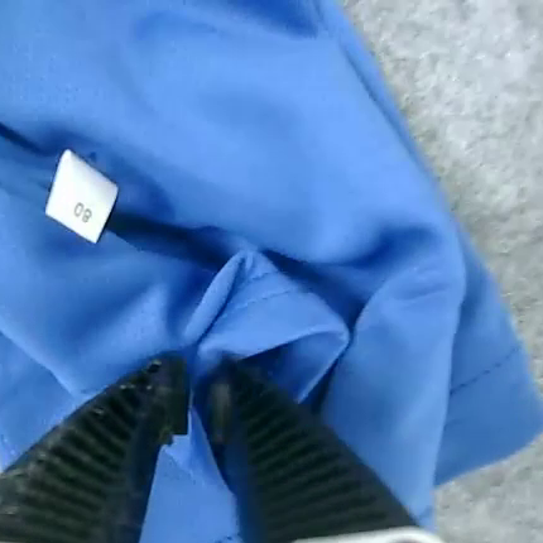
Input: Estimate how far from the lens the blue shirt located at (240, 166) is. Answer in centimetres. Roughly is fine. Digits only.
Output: 12
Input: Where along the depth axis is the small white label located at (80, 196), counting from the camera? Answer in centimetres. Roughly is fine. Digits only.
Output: 12
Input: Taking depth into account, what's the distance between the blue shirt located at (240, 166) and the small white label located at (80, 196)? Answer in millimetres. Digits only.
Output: 33
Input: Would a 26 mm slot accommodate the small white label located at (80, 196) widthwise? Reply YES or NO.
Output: YES
